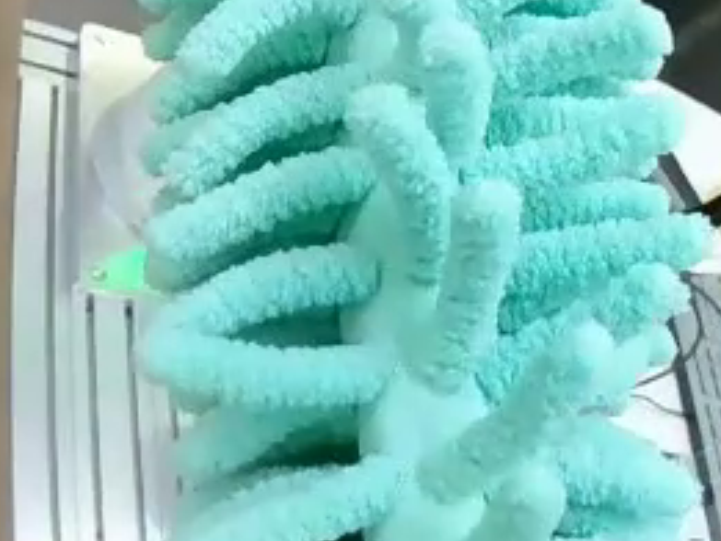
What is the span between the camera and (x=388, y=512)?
9.1 cm

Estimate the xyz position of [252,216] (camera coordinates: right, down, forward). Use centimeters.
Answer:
(-1.1, -0.5, 10.1)

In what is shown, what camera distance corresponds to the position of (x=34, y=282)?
64.4 centimetres

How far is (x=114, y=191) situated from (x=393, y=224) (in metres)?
0.64

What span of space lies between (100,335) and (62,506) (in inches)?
4.87

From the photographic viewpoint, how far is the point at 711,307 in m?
0.95

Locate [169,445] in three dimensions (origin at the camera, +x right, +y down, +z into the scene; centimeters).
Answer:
(-12.9, 11.7, 65.9)

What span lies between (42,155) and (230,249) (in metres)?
0.63

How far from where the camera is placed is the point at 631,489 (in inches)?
3.74

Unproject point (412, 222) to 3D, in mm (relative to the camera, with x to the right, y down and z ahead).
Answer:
(5, -5, 95)

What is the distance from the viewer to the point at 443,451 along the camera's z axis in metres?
0.09

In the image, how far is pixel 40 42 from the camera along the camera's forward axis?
2.411ft

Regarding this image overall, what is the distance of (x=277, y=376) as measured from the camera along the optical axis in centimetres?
9.5

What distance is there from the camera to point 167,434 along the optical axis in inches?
26.09

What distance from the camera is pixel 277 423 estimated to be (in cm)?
9.9
